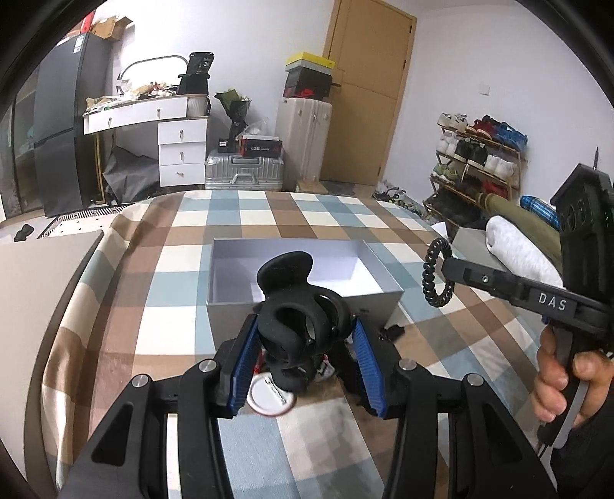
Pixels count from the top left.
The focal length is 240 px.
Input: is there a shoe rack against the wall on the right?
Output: Yes, there is
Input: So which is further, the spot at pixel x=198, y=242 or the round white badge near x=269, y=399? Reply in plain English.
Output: Looks like the spot at pixel x=198, y=242.
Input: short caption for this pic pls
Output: Gripper holding a black object in a cluttered bedroom
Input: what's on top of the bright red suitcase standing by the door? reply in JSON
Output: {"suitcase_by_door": "silver-grey, not bright red", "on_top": "stacked boxes, the top one yellow"}
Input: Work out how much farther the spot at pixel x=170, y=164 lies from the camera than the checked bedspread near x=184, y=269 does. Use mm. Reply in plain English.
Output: Approximately 1016 mm.
